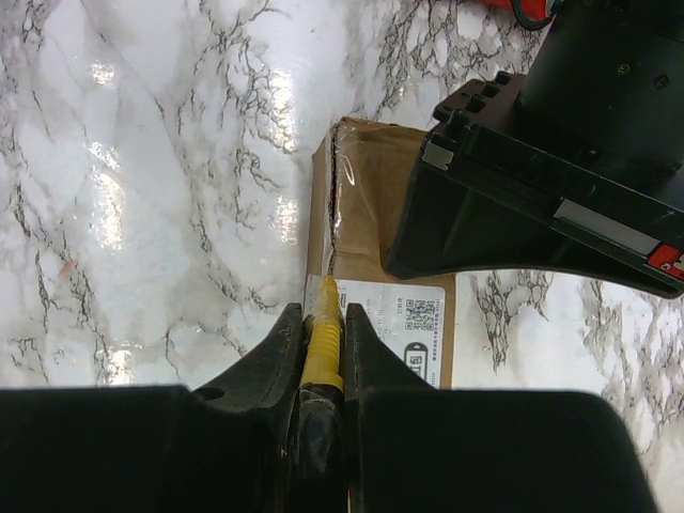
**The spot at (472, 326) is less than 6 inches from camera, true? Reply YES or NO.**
NO

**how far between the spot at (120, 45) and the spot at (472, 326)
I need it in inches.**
11.8 inches

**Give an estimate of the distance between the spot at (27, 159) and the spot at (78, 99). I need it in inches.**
1.8 inches

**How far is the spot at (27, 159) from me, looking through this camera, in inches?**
9.6 inches

